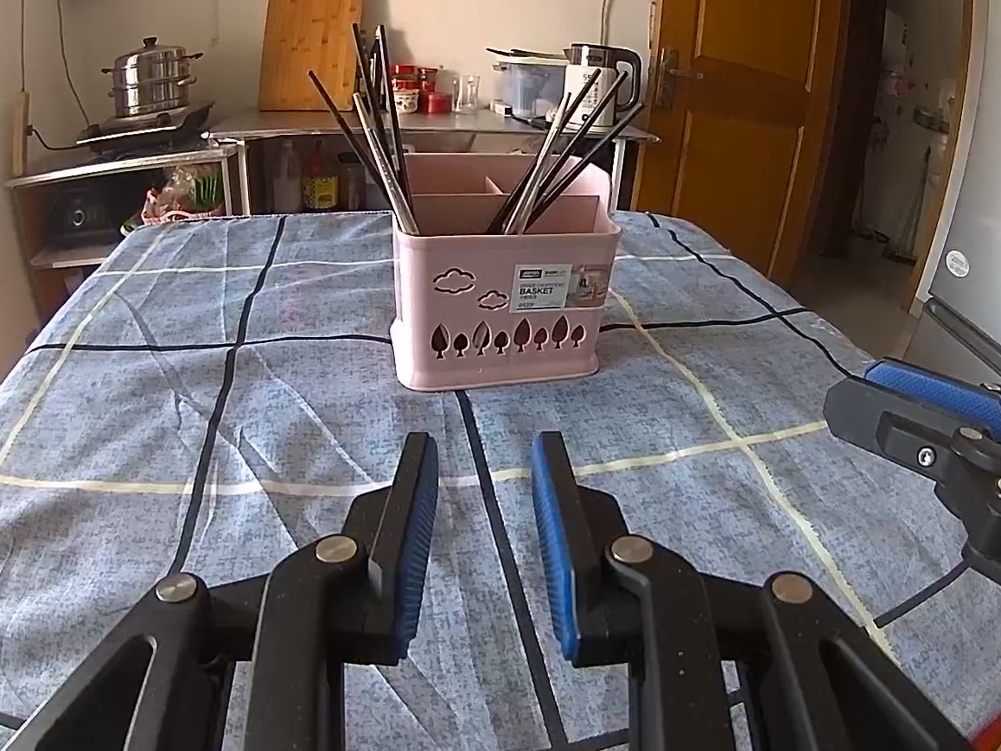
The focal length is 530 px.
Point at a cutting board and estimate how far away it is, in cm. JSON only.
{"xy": [310, 15], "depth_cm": 141.2}
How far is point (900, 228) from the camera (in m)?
3.058
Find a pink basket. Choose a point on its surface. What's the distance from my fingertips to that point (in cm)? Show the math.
Where the fingertips would meet: pixel (488, 448), depth ≈ 13.1 cm
Pink basket: pixel (487, 311), depth ≈ 34.8 cm
Forward = object depth - fingertip depth = 34.8 - 13.1 = 21.7 cm
Right of the fingertips ≈ -0.1 cm
Down from the fingertips ≈ -3.4 cm
Distance = √(forward² + right² + down²) = √(21.7² + (-0.1)² + (-3.4)²) = 22.0 cm
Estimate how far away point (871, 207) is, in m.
2.922
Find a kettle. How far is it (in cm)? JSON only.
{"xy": [583, 58], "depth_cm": 129.4}
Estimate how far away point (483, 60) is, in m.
1.635
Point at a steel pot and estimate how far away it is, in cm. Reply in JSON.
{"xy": [151, 78], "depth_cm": 114.2}
